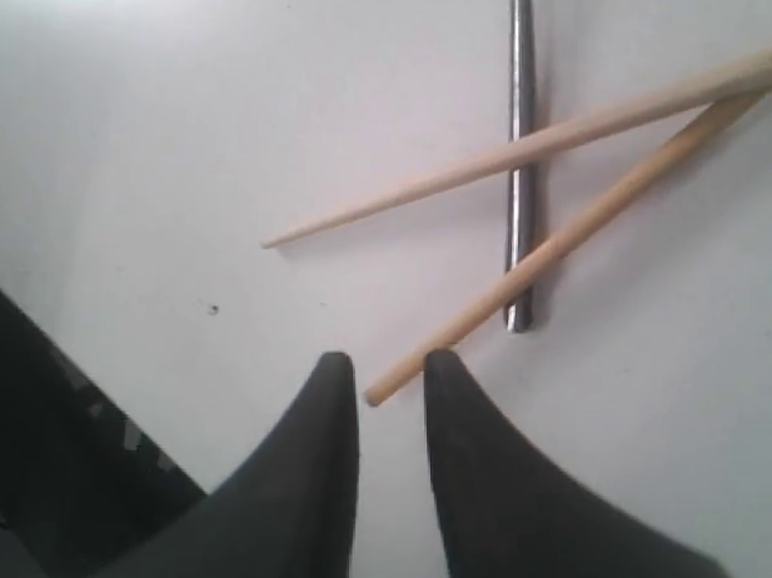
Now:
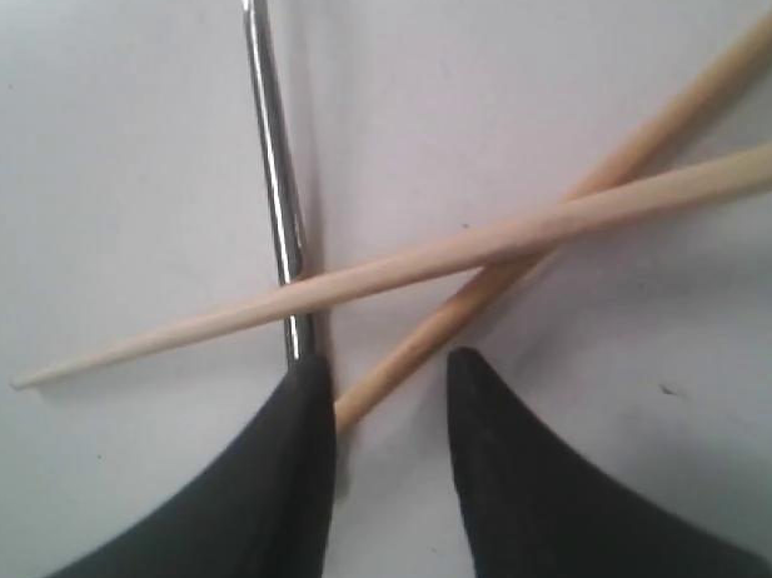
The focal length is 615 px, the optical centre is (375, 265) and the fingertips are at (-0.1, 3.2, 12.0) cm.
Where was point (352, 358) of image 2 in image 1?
[564, 206]
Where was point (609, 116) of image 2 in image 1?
out of view
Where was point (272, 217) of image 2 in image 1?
[510, 82]
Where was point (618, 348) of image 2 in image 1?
out of view
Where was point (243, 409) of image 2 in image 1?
[447, 269]
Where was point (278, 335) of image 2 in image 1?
[501, 189]
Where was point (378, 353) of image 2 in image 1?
[589, 199]
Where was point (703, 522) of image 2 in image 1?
out of view
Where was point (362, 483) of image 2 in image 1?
[562, 314]
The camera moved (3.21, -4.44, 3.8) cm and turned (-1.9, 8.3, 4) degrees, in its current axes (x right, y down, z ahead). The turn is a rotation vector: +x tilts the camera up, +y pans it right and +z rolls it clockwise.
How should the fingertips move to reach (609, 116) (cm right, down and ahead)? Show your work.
Same point in image 1: out of view, so can't triangulate
Estimated depth ≈ 12.2 cm
Right of the camera = (x − centre x) × depth ÷ focal length = (609 − 375) × 12.2 ÷ 615 = 4.6 cm
Down from the camera = (y − centre y) × depth ÷ focal length = (116 − 265) × 12.2 ÷ 615 = -3.0 cm
Offset = (right, down, depth) − fingertips = (4.6, -3.0, 12.2) − (-0.1, 3.2, 12.0) = (4.7, -6.2, 0.2) cm
Is that point where the fingertips would close? no
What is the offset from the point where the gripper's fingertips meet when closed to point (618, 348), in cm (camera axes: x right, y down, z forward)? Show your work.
Same point in image 1: out of view, so can't triangulate
Estimated depth ≈ 12.5 cm
Right of the camera = (x − centre x) × depth ÷ focal length = (618 − 375) × 12.5 ÷ 615 = 4.9 cm
Down from the camera = (y − centre y) × depth ÷ focal length = (348 − 265) × 12.5 ÷ 615 = 1.7 cm
Offset = (right, down, depth) − fingertips = (4.9, 1.7, 12.5) − (-0.1, 3.2, 12.0) = (5.0, -1.5, 0.5) cm
Is that point where the fingertips would close? maybe
